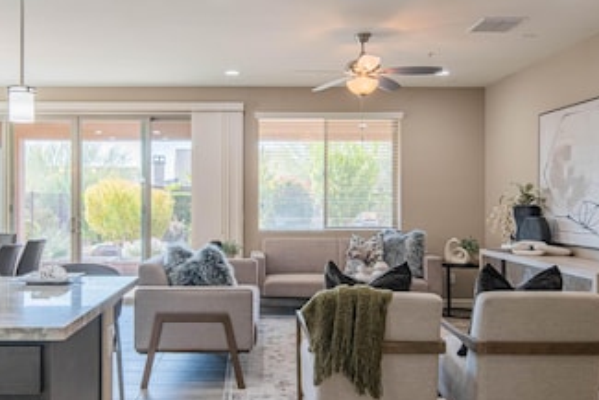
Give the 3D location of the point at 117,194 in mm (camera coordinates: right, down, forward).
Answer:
(-2363, -68, 8711)

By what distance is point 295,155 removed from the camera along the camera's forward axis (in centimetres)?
877

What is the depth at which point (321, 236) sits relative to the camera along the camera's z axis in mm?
8686

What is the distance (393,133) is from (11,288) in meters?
6.58

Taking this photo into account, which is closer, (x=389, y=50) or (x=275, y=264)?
(x=389, y=50)

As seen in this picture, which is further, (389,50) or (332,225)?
(332,225)

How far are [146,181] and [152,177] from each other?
86 mm

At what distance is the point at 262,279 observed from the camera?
7.79m

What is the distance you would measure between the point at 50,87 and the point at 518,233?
5.83 m

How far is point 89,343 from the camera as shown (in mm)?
2499

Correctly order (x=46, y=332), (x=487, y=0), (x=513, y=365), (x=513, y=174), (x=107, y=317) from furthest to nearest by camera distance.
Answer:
(x=513, y=174)
(x=487, y=0)
(x=513, y=365)
(x=107, y=317)
(x=46, y=332)

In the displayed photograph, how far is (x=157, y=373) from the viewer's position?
5173mm

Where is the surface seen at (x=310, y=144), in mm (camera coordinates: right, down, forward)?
(128, -693, 8792)

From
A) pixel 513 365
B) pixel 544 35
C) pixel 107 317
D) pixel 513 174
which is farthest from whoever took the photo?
pixel 513 174

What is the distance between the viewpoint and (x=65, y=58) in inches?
274

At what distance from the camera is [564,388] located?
11.5ft

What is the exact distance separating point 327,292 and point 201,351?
5.90 ft

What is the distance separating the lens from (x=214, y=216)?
8558mm

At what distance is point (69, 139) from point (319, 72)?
338 cm

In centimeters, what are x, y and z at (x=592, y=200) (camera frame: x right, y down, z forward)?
(250, 1, 608)

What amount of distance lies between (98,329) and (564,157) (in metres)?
5.18

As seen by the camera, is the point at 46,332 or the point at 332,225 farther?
the point at 332,225

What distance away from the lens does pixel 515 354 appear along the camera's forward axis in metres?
3.45
